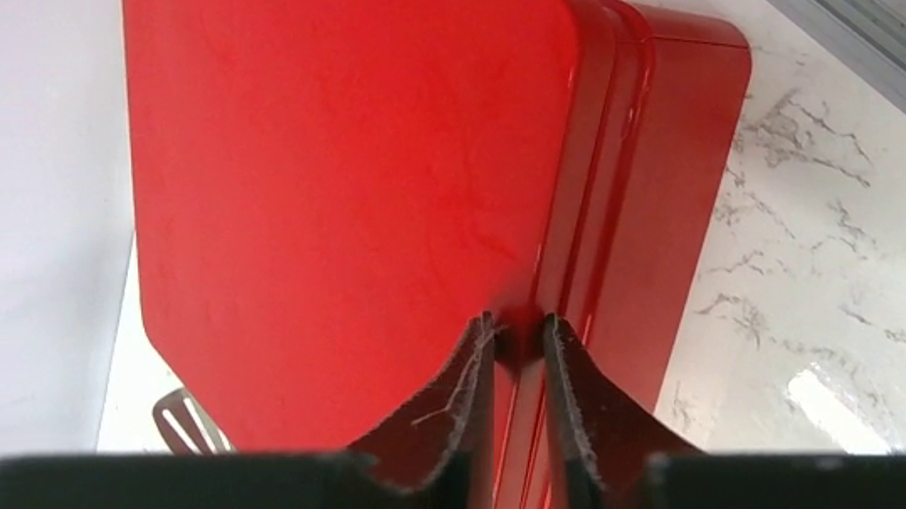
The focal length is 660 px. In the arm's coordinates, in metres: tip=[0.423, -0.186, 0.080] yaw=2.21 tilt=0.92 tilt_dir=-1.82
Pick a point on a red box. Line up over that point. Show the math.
Red box: at (387, 148)
Where the gripper would land: (675, 272)
Offset right in the image ≈ -0.038 m
Offset up in the image ≈ 0.041 m
Image right, in the arm's axes = (cos(yaw), sin(yaw)) = (cos(2.21), sin(2.21)) = (-0.597, 0.803)
Image up, in the arm's axes = (-sin(yaw), cos(yaw)) = (-0.803, -0.597)
Move = offset right × image right + offset up × image up = -0.038 × (-0.597, 0.803) + 0.041 × (-0.803, -0.597) = (-0.010, -0.055) m
Target = tip + move = (0.423, -0.186) + (-0.010, -0.055) = (0.413, -0.241) m
Distance to move = √((-0.010)² + (-0.055)²) = 0.056 m
Lined up to begin with (within 0.02 m)? 0.056 ≥ 0.02, so no
